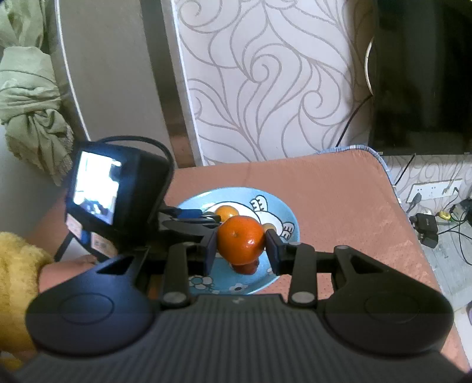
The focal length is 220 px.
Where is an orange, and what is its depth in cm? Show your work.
Location: (241, 239)
Edge pixels: (241, 215), (241, 265)
Apparent span = 265 - 215 = 50 px
True span ≈ 3.2 cm
Distance = focal length * true span / apparent span = 220 * 3.2 / 50 = 14.1 cm
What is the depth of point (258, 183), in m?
0.435
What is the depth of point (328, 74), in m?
0.472
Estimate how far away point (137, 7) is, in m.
0.344
